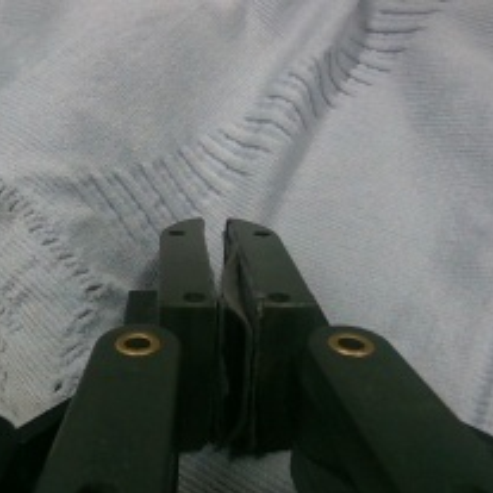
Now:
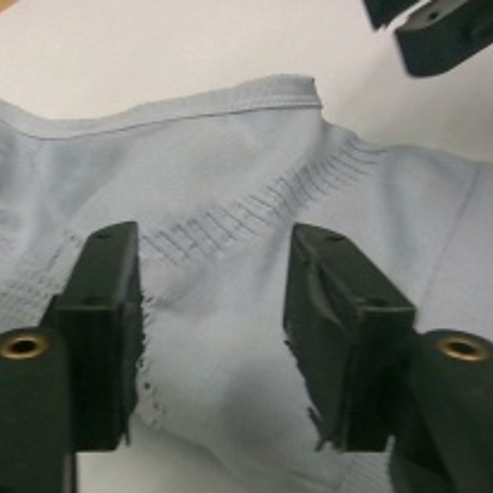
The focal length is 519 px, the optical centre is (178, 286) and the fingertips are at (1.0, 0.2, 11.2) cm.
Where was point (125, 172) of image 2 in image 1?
[63, 50]
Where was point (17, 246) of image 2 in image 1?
out of view
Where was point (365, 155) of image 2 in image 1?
[420, 21]
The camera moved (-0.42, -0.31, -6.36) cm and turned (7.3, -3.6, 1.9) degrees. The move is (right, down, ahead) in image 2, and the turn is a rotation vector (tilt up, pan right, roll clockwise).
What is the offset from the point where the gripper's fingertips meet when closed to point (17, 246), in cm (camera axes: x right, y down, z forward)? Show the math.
Same point in image 1: out of view, so can't triangulate
Depth by eye ≈ 19.5 cm
Right of the camera = (x - centre x) × depth / focal length = (17 - 178) × 19.5 / 519 = -6.0 cm
Down from the camera = (y - centre y) × depth / focal length = (246 - 286) × 19.5 / 519 = -1.5 cm
From the fingertips = (right, down, depth) - fingertips = (-6.0, -1.5, 19.5) - (1.0, 0.2, 11.2) = (-7.0, -1.7, 8.3) cm
Between the fingers? no
